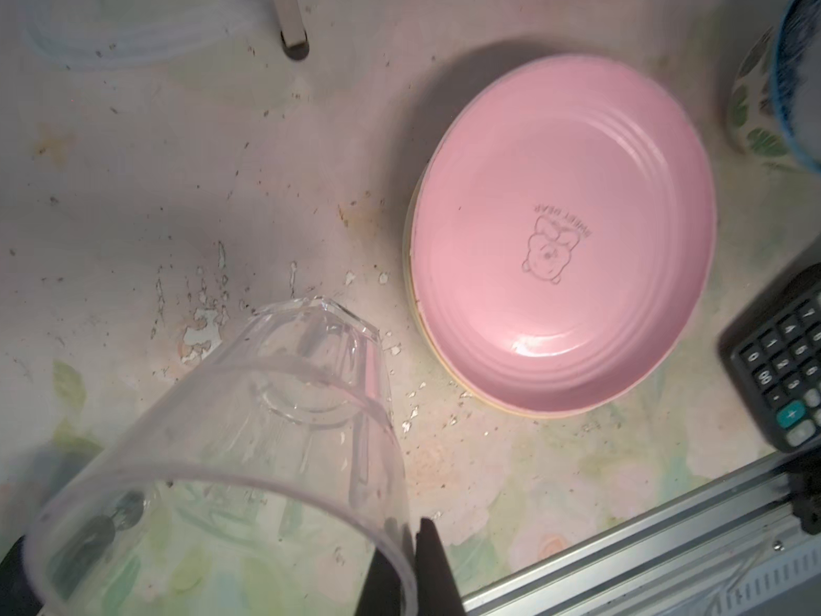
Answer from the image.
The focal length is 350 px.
Prompt: Before I do anything, I need to know how wide the pink plate is. Tell me briefly.
Response: 0.200 meters or so.

